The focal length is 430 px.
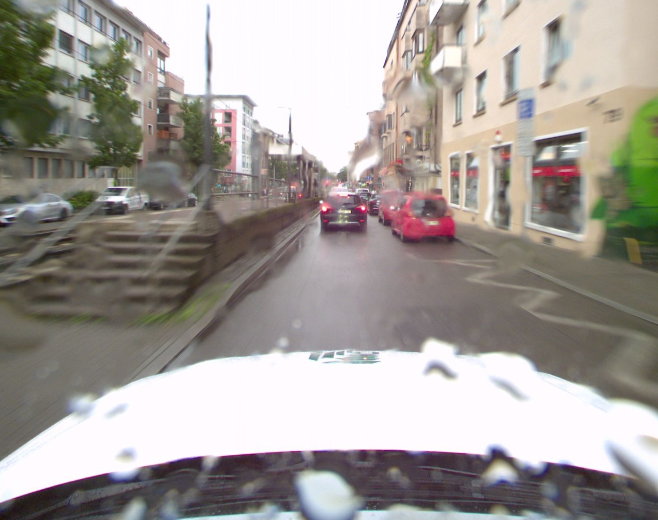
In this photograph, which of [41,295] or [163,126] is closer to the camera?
[41,295]

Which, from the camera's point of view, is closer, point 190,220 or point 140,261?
point 140,261

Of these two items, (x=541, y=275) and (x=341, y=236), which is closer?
(x=541, y=275)

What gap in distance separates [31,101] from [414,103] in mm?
21914

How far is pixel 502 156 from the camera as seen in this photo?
585 inches

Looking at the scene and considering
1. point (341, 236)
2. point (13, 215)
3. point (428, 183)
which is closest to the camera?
point (341, 236)

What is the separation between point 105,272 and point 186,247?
109cm

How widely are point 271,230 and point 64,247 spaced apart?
18.3 feet

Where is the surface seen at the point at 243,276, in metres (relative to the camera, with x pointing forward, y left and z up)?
(7.27, 1.39, -0.24)

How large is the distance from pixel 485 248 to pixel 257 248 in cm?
577

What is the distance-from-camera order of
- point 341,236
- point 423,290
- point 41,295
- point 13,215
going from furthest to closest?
point 13,215, point 341,236, point 423,290, point 41,295

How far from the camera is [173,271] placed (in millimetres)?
5972

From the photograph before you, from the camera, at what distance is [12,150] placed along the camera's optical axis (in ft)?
73.3

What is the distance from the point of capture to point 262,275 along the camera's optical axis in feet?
26.5

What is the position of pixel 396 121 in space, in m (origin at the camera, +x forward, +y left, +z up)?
(42.59, -6.99, 14.08)

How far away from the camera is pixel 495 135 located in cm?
1486

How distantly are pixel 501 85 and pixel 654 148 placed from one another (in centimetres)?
714

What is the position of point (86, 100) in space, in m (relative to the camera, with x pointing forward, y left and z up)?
(34.00, 19.83, 12.90)

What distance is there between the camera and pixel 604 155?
882cm

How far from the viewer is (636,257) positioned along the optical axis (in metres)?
8.57

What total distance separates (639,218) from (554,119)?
3.65 meters

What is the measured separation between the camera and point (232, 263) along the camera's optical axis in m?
8.51

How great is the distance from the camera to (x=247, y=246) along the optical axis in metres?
9.70
